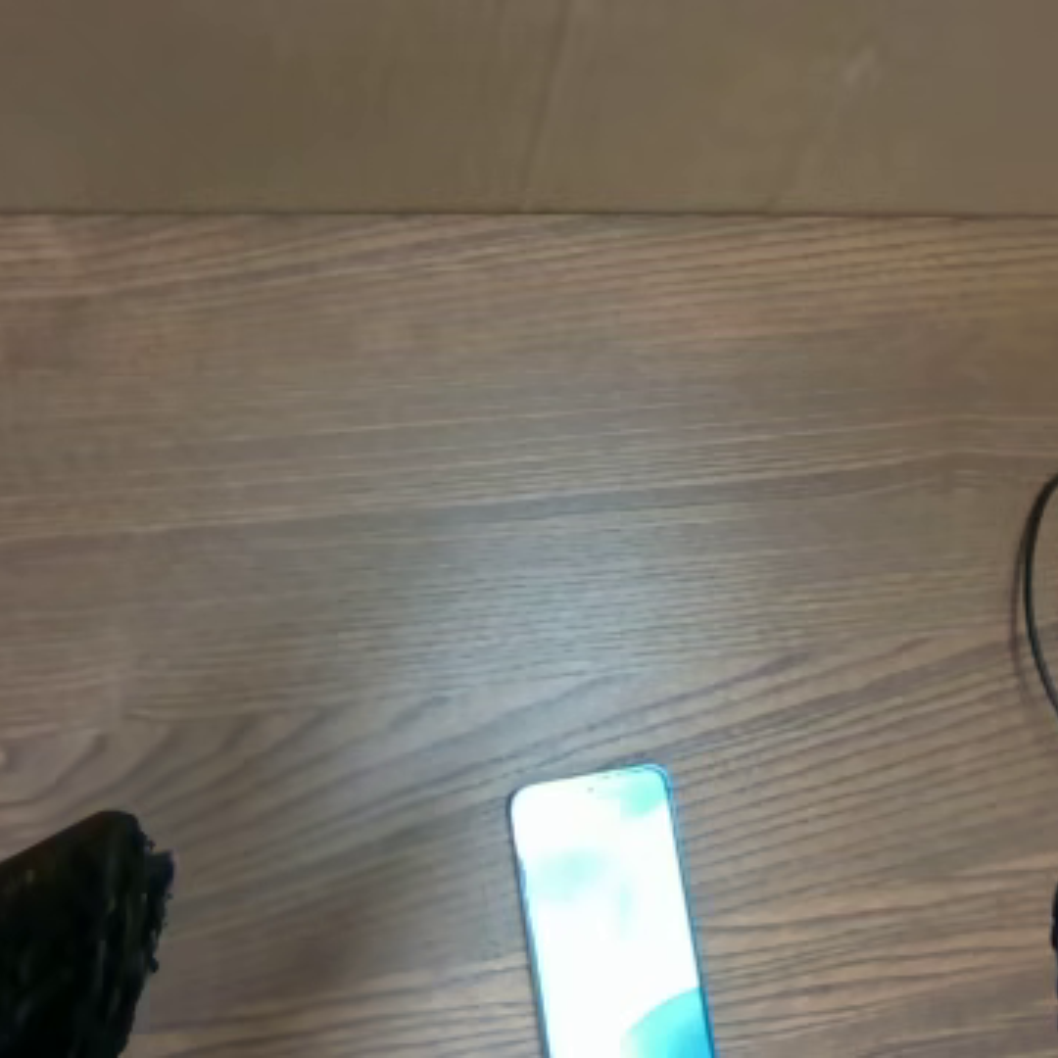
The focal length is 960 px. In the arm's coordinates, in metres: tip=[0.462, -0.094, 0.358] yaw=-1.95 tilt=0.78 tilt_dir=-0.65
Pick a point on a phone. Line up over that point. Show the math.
Phone: pixel (598, 821)
Spot straight below the gripper: (419, 824)
Error right in the image ≈ 0.081 m
Error up in the image ≈ 0.002 m
Image right, in the arm's axes = (cos(yaw), sin(yaw)) = (cos(-1.95), sin(-1.95)) = (-0.370, -0.929)
Image up, in the arm's axes = (-sin(yaw), cos(yaw)) = (0.929, -0.370)
Move = error right · image right + error up · image up = 0.081 · (-0.370, -0.929) + 0.002 · (0.929, -0.370) = (-0.028, -0.076) m
Goal = tip + move = (0.462, -0.094) + (-0.028, -0.076) = (0.434, -0.170) m
Length of the move = √((-0.028)² + (-0.076)²) = 0.081 m
Already lined up (within 0.02 m)? 0.081 ≥ 0.02, so no
